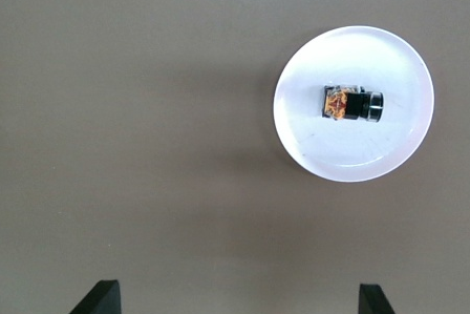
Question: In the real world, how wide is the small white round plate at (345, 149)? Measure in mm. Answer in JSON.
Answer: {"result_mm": 185}

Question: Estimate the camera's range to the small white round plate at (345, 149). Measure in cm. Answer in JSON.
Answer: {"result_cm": 50.5}

